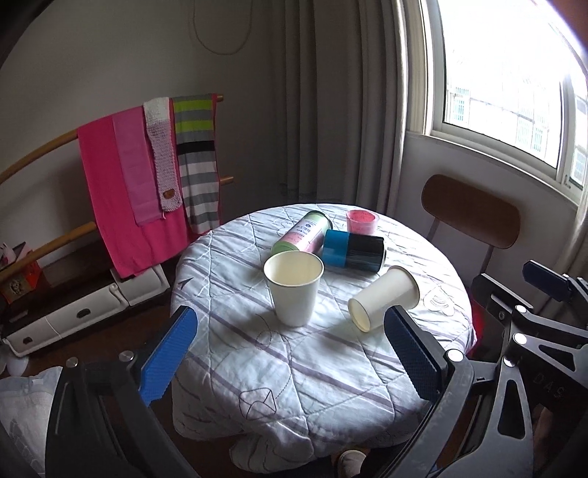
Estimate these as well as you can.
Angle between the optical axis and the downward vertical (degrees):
58°
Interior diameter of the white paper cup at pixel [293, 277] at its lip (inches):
2.5 inches
